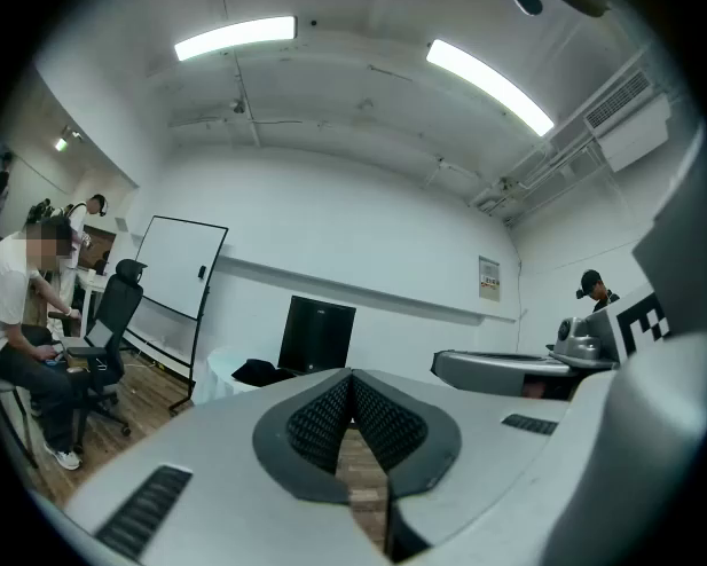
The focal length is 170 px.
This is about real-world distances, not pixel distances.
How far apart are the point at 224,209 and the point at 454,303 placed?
107.04 inches

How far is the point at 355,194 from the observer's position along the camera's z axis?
1.785 m

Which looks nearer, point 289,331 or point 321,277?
point 289,331

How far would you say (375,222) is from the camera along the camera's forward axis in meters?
1.750

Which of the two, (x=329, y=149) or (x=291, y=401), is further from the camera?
(x=329, y=149)

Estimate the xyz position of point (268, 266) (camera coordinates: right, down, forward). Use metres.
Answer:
(-0.792, -0.155, 1.518)

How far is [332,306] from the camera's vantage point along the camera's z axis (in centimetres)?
103.3

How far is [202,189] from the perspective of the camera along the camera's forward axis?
1546 millimetres

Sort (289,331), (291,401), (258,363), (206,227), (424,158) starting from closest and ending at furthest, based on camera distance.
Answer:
(291,401) < (258,363) < (289,331) < (206,227) < (424,158)

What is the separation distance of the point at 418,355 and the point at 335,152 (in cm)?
254.4

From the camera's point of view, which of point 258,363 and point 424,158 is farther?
point 424,158

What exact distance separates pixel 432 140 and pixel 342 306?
1.959 meters

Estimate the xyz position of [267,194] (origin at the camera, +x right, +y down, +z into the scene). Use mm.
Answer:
(-933, -966, 1645)

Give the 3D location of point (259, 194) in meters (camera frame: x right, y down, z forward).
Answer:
(-1.026, -0.971, 1.631)

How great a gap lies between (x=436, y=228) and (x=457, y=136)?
3.446 ft

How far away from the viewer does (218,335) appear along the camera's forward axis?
4.788 feet

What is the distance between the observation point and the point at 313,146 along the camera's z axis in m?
1.757

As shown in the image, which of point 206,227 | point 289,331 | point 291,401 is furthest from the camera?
point 206,227

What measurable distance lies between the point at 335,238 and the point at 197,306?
1.416 meters

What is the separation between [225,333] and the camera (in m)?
1.472

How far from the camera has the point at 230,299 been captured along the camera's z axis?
154.2 cm

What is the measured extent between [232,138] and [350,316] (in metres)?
2.760

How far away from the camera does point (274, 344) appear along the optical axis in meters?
1.524
